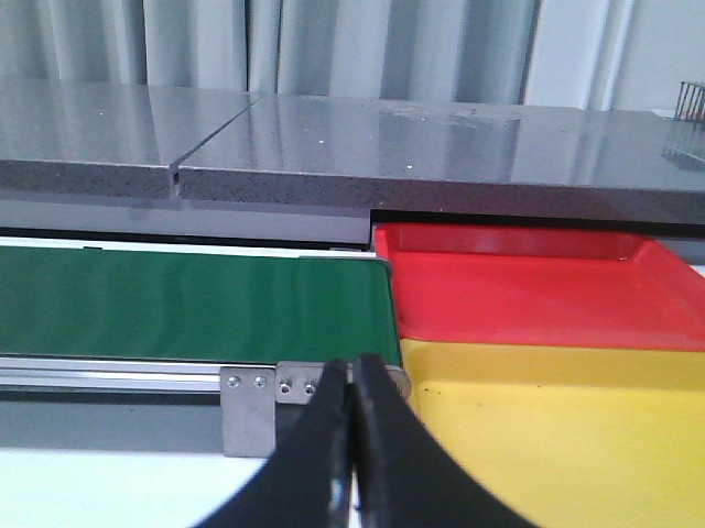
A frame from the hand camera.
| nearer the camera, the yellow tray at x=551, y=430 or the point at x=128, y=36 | The yellow tray at x=551, y=430. |
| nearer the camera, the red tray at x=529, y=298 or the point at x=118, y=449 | The point at x=118, y=449. |
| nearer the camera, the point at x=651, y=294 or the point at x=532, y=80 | The point at x=651, y=294. |
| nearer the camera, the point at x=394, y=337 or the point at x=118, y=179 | The point at x=394, y=337. |
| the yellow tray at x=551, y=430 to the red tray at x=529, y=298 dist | 196 mm. |
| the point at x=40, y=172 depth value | 608 mm. |
